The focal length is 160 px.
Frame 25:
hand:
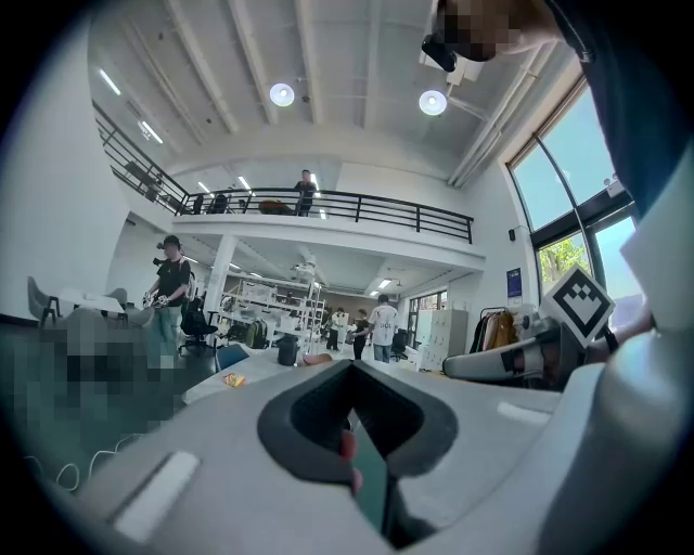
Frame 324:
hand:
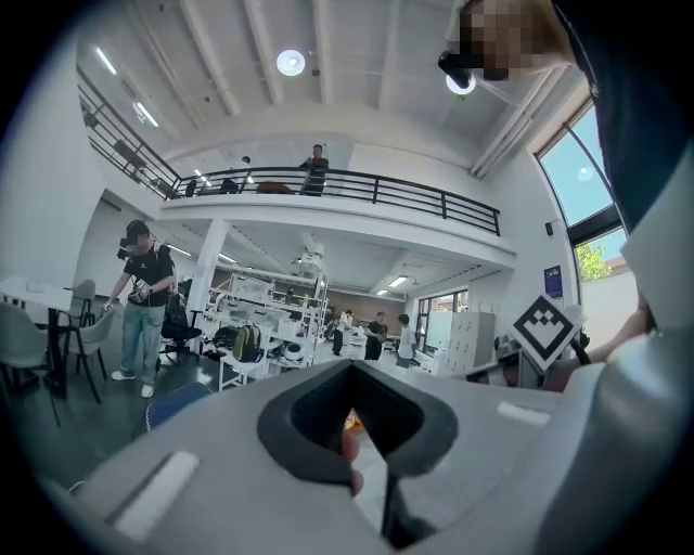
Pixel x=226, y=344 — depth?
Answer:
I'd say 1.97 metres.
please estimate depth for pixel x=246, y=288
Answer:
It's about 2.24 metres away.
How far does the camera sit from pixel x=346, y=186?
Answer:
Depth: 2.60 metres.
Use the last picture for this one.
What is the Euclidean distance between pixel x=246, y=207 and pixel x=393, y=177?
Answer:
Close to 2.62 metres.
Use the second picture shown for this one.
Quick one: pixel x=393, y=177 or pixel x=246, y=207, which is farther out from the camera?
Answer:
The more distant is pixel x=393, y=177.
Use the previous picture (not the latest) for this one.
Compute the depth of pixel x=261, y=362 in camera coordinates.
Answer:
1.01 metres from the camera.
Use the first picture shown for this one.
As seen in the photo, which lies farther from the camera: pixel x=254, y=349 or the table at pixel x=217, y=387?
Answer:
Pixel x=254, y=349 is more distant.
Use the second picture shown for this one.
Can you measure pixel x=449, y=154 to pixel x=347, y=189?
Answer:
My estimate is 2.55 metres.
